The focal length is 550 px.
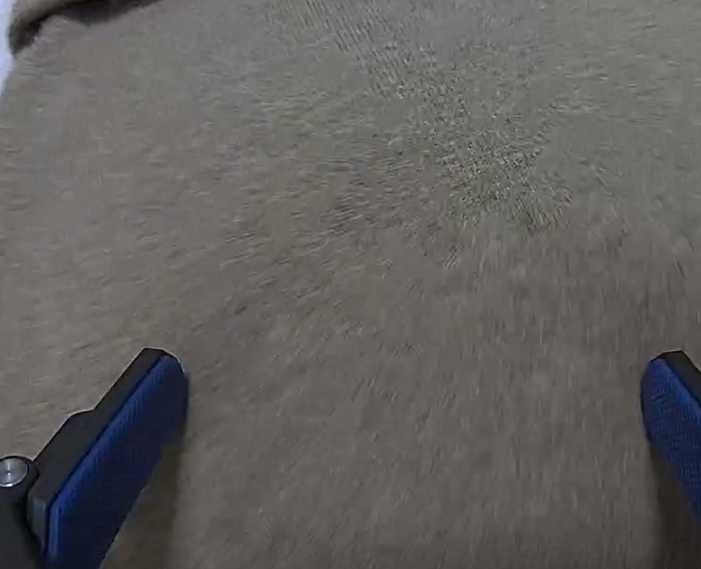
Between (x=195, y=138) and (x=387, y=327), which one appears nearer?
(x=387, y=327)

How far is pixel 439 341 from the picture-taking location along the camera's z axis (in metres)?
0.11

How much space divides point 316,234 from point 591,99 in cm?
8.1

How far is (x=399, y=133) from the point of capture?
0.14 meters

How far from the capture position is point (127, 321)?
0.415ft

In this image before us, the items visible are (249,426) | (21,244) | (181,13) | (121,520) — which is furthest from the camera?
(181,13)

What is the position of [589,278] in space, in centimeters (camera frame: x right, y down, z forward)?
(5.2, 0.0, 11.3)

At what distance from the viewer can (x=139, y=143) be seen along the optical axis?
0.15 meters

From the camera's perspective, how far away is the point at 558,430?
0.336 ft

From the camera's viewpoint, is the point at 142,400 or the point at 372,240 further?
the point at 372,240

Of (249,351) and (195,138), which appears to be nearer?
(249,351)

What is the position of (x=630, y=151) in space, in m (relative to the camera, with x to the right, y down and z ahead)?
(0.070, -0.032, 0.123)

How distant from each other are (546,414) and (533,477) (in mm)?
13

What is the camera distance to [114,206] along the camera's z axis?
0.14 metres

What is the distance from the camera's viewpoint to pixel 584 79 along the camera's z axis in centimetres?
13.4

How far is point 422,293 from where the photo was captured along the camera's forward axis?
0.388 ft

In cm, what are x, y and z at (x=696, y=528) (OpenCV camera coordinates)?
(6.8, 5.4, 9.0)

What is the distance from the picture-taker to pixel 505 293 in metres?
0.12

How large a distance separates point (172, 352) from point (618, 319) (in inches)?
3.87

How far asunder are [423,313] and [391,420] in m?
0.02

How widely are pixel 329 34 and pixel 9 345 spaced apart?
0.13 metres

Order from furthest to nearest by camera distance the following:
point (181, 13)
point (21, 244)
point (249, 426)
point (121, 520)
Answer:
1. point (181, 13)
2. point (21, 244)
3. point (249, 426)
4. point (121, 520)
